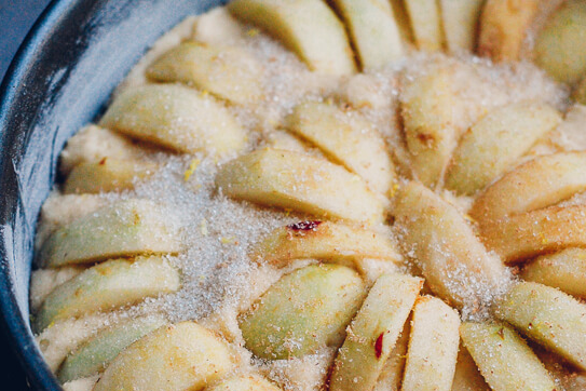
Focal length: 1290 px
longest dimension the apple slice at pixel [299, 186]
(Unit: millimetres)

56mm

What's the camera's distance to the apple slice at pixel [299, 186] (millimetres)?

425mm

